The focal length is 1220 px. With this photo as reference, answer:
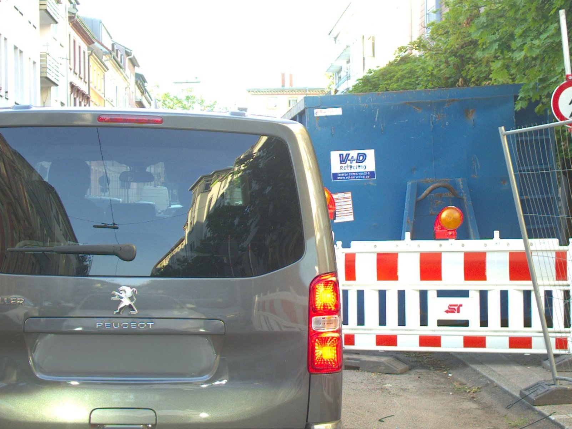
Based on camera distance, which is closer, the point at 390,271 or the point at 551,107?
the point at 390,271

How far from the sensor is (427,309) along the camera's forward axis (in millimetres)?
12363

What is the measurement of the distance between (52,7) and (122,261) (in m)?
47.2

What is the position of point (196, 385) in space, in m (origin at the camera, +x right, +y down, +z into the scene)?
(-0.35, 0.67, 4.85)

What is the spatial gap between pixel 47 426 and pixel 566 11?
24.7 ft

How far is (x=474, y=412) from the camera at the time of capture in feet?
29.6

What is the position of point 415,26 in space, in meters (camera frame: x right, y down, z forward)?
(6.47, -9.32, 61.22)

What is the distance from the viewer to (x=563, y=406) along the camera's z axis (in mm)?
8596

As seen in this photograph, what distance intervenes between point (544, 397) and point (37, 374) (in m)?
4.97

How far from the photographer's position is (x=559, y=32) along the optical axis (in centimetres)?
1069

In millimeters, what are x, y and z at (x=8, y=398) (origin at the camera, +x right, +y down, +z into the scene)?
(-1073, 709, 4734)

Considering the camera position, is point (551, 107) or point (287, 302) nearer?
point (287, 302)

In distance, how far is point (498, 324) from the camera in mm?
12481

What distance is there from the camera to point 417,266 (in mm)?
10925

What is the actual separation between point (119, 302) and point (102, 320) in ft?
0.33

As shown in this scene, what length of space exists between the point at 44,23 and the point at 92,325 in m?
46.0

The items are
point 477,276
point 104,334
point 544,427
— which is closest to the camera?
point 104,334

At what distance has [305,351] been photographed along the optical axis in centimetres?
487

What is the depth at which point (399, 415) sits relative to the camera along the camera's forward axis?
8796 mm

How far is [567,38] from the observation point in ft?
43.3

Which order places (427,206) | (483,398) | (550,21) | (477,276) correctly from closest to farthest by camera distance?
(483,398) → (477,276) → (550,21) → (427,206)

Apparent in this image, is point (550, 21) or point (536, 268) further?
point (550, 21)

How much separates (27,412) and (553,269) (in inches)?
259
